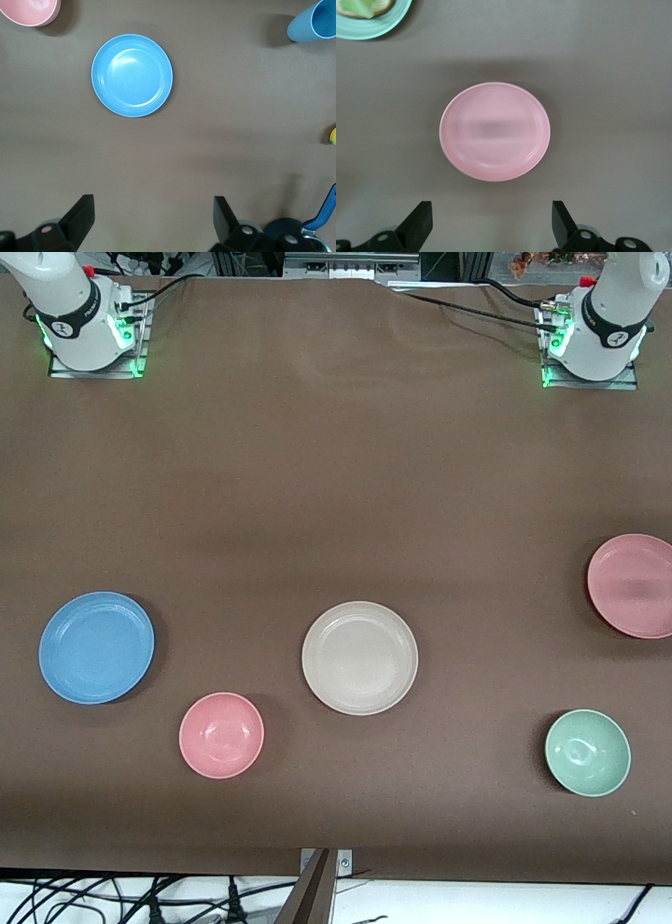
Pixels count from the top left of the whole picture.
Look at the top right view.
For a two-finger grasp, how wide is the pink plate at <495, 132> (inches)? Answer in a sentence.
The breadth of the pink plate at <495, 132> is about 7.8 in.
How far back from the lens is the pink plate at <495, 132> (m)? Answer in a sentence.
The camera is separated from the pink plate at <495, 132> by 0.391 m.
